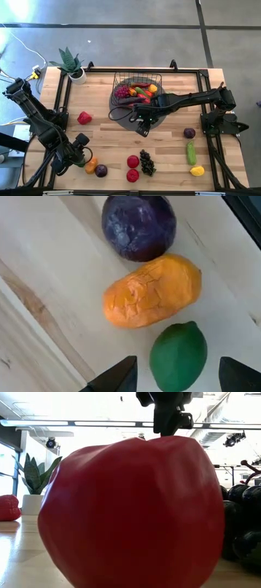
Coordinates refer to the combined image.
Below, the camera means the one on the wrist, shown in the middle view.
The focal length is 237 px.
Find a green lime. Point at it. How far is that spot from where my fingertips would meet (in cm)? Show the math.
Where the fingertips would meet: at (182, 368), depth ≈ 11.0 cm
Green lime: at (177, 357), depth ≈ 19.9 cm
Forward = object depth - fingertip depth = 19.9 - 11.0 = 8.9 cm
Right of the fingertips ≈ 0.4 cm
Down from the fingertips ≈ 0.6 cm
Distance = sqrt(forward^2 + right^2 + down^2) = sqrt(8.9^2 + 0.4^2 + 0.6^2) = 8.9 cm
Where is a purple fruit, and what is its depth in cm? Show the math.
Pixel: (138, 224)
Edge pixels: (102, 228), (175, 228)
Span in pixels = 175 - 102 = 73 px
Real span ≈ 6.2 cm
Distance from the camera = focal length * real span / span in pixels = 237 * 6.2 / 73 = 20.1 cm
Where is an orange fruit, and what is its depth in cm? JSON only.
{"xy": [150, 291], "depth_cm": 18.4}
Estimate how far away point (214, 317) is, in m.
0.24
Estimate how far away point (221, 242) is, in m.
0.24
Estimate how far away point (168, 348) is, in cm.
20.2
